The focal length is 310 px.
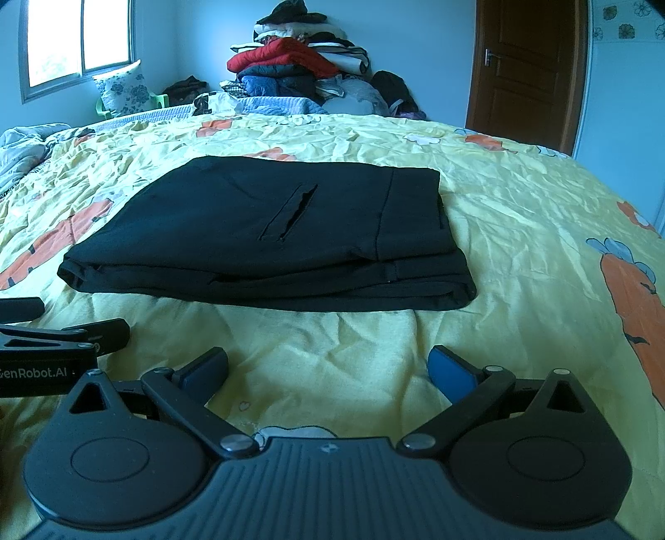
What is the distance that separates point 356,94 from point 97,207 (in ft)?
5.980

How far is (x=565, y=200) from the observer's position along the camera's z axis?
31.5 centimetres

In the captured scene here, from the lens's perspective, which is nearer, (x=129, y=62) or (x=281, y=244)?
(x=281, y=244)

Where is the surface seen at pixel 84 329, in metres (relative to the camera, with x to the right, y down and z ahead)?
(-0.120, 0.024, 0.114)

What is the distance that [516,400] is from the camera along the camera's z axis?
0.253 feet

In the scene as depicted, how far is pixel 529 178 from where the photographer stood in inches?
14.20

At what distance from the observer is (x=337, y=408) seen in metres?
0.123

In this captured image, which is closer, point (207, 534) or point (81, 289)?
point (207, 534)

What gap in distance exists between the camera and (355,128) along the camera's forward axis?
524 millimetres

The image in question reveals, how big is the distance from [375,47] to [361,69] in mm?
354

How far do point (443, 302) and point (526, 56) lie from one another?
2454mm

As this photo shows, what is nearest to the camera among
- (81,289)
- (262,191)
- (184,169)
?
(81,289)

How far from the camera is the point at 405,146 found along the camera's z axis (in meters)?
0.427

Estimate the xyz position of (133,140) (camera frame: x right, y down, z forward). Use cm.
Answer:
(-46.4, -32.9, 56.2)

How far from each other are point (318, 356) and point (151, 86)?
2854mm

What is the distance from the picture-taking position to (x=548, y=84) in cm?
149.8

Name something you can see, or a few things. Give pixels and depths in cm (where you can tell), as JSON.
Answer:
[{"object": "pants", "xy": [270, 237], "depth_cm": 18.8}, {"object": "rumpled quilt", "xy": [25, 146]}]

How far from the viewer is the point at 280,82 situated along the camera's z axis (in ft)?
4.876
